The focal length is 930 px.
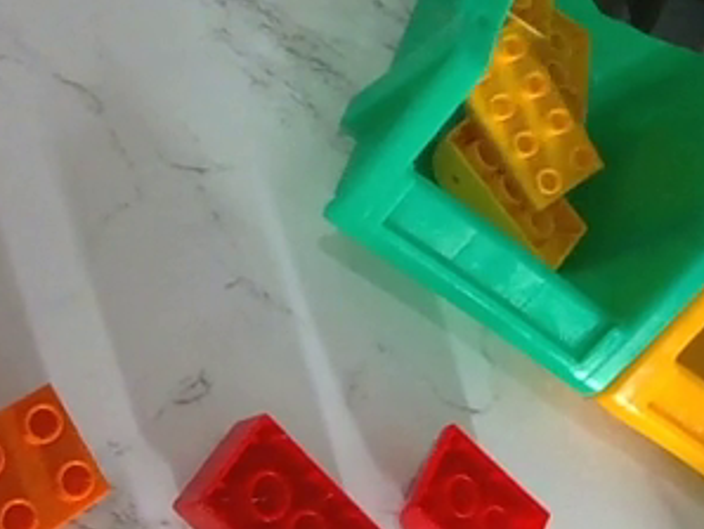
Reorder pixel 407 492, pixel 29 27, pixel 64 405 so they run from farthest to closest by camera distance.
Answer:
1. pixel 407 492
2. pixel 29 27
3. pixel 64 405

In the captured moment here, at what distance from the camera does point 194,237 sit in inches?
11.48

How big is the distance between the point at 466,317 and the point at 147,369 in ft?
0.418

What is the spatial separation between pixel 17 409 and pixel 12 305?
0.037m

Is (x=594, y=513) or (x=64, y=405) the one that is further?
(x=594, y=513)

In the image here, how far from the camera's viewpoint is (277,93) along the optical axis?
1.070 ft

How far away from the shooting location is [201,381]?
280 mm

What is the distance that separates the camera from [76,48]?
0.937 feet

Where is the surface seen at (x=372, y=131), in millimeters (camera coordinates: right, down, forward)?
(7, -45, 310)

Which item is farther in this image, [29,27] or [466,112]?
[466,112]

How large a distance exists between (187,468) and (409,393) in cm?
8.6

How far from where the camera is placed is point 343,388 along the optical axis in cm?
30.8

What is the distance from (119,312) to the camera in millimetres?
271

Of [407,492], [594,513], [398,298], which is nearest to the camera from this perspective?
[407,492]

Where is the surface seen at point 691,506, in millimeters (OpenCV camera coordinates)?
(138, 98, 389)

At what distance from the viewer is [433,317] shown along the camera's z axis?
1.111ft

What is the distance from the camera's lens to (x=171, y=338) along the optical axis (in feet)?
0.912

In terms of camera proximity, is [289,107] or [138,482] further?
[289,107]

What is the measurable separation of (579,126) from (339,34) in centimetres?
10.5

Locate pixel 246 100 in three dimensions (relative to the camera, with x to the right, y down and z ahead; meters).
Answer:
(-0.037, -0.057, 0.317)

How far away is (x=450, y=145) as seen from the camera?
1.087 ft

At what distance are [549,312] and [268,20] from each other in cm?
14.5

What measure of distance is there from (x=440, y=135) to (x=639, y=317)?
9.4 centimetres
